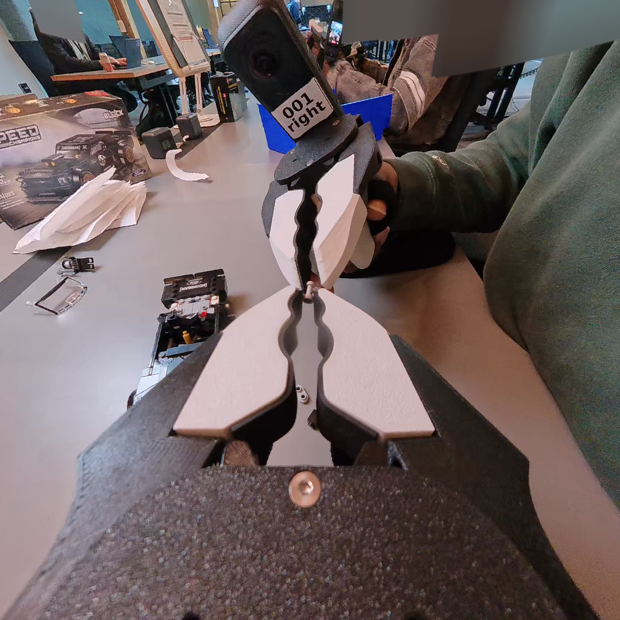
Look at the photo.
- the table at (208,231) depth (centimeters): 41.0
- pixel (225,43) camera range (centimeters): 15.2
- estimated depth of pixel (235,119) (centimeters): 100.4
